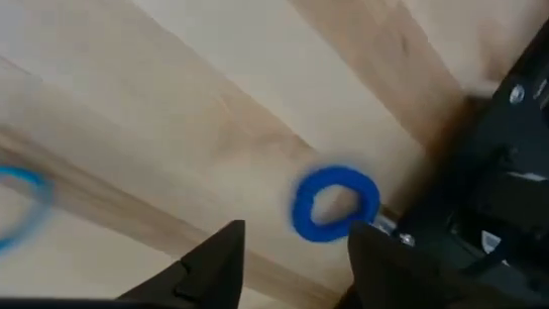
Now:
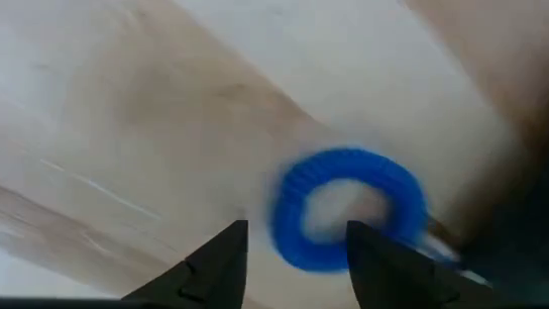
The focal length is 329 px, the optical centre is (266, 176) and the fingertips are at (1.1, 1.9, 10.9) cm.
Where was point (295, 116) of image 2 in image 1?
[305, 149]
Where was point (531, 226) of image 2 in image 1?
[435, 204]
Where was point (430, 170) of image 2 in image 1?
[381, 175]
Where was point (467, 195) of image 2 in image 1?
[401, 189]
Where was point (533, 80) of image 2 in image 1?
[432, 119]
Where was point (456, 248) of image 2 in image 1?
[395, 221]
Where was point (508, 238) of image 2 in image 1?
[424, 213]
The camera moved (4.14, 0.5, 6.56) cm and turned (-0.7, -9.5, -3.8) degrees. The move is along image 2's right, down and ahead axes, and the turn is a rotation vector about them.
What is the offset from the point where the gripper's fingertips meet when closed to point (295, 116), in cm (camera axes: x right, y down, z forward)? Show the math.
In image 1: (305, 149)
Lens distortion: small
With the camera's turn undone = (305, 149) rotated by (0.7, 9.5, 3.8) degrees = (364, 149)
Shift in x = 364 - 295 = 69 px
Pixels from centre = 364 - 266 = 98 px
Depth = (focal length × move right - pixels from centre × move ahead) / shift = (329 × 4.14 - 98 × 6.56) / 69 = (1362.06 - 642.88) / 69 = 719.18 / 69 = 10.4 cm
Right of the camera = (x - centre x) × depth / focal length = (295 - 266) × 10.4 / 329 = 0.9 cm
Down from the camera = (y - centre y) × depth / focal length = (116 - 176) × 10.4 / 329 = -1.9 cm
From the fingertips = (right, down, depth) - fingertips = (0.9, -1.9, 10.4) - (1.1, 1.9, 10.9) = (-0.2, -3.8, -0.5) cm
Between the fingers? no
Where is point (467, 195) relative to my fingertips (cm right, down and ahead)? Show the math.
In image 1: (401, 189)
Lens distortion: small
With the camera's turn undone = (401, 189) rotated by (0.7, 9.5, 3.8) degrees = (469, 198)
Shift in y = 198 - 195 = 3 px, too small to triangulate
Depth by eye ≈ 13.0 cm
Right of the camera = (x - centre x) × depth / focal length = (467 - 266) × 13.0 / 329 = 7.9 cm
Down from the camera = (y - centre y) × depth / focal length = (195 - 176) × 13.0 / 329 = 0.8 cm
From the fingertips = (right, down, depth) - fingertips = (7.9, 0.8, 13.0) - (1.1, 1.9, 10.9) = (6.8, -1.1, 2.1) cm
Between the fingers? no
